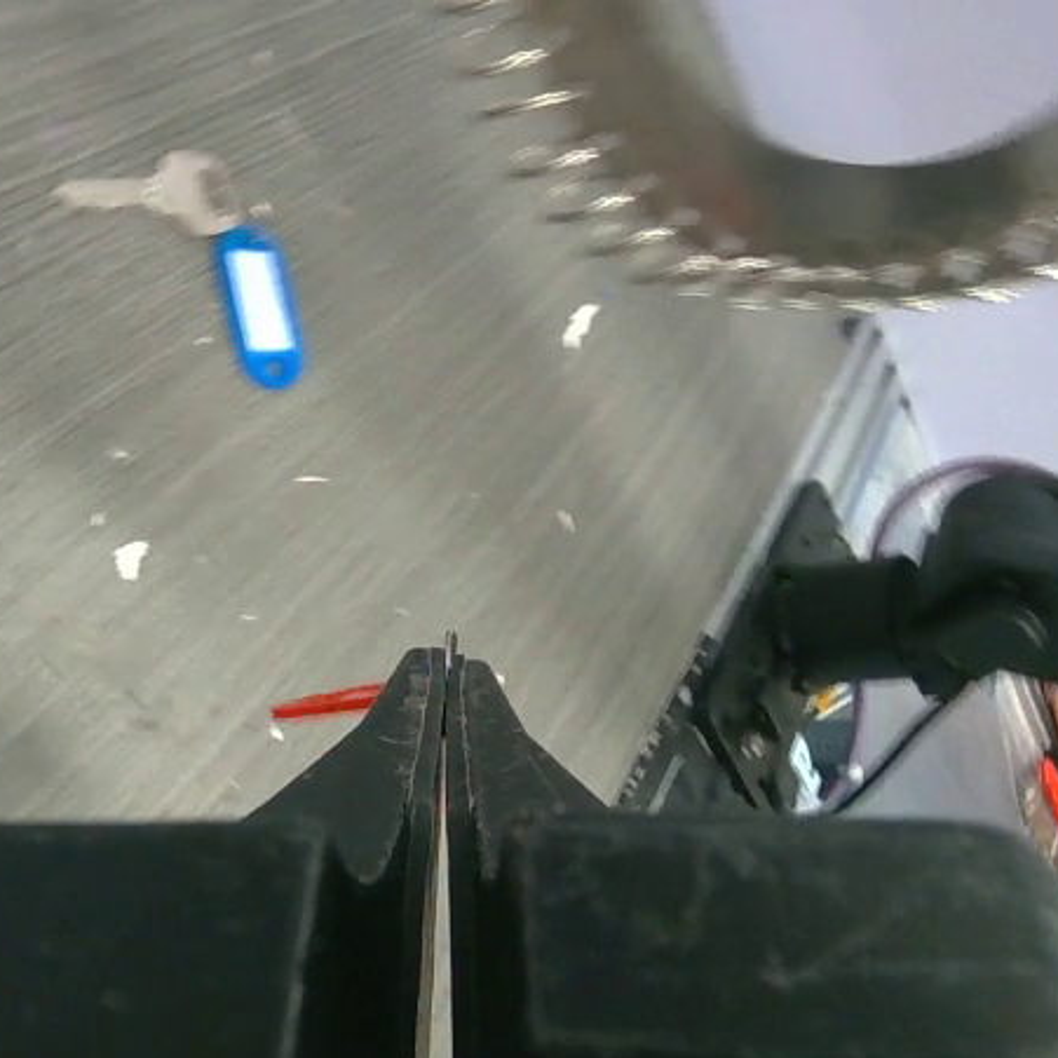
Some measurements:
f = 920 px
The distance between the lens and the blue tag is 10.7 in.
The estimate for the length of the blue tag is 1.9 in.
